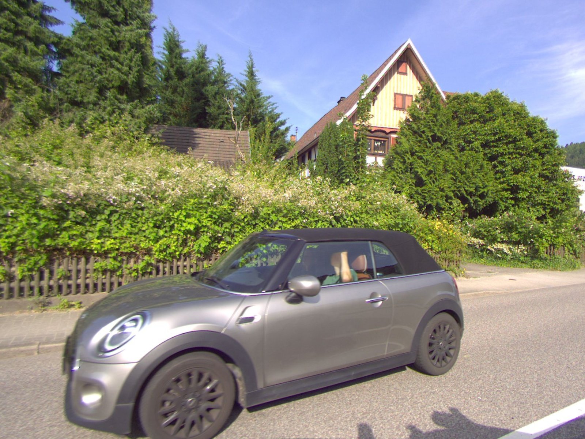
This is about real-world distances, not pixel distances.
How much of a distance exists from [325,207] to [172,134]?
53.9ft

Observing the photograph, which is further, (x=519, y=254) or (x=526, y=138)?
(x=526, y=138)

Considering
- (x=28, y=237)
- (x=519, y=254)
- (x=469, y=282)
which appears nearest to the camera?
(x=469, y=282)

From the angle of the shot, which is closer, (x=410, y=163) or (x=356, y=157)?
(x=356, y=157)

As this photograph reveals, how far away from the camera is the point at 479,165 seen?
1717cm

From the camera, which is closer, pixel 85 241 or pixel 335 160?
pixel 85 241

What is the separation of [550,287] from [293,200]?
667 cm

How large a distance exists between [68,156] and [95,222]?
572 centimetres

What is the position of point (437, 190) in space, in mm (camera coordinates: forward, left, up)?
(16218, -6667, 1267)

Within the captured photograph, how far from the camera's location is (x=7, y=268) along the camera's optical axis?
5.28 meters

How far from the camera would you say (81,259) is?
5720 mm

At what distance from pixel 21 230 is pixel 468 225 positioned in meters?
15.7

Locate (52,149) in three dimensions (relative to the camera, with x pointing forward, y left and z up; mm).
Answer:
(10355, 6699, 1882)

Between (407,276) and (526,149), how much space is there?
18.2 meters

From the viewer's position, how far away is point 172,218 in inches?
250

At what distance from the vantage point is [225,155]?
2100cm

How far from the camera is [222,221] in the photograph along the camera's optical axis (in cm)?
666

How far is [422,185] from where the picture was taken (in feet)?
53.0

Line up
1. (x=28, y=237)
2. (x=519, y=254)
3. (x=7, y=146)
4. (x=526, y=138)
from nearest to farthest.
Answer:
(x=28, y=237) < (x=7, y=146) < (x=519, y=254) < (x=526, y=138)

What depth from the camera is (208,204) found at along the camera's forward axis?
22.0ft

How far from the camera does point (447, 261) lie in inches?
152

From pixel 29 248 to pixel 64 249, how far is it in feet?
1.40

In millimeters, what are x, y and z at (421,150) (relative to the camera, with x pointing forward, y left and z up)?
(17167, -6242, 3213)
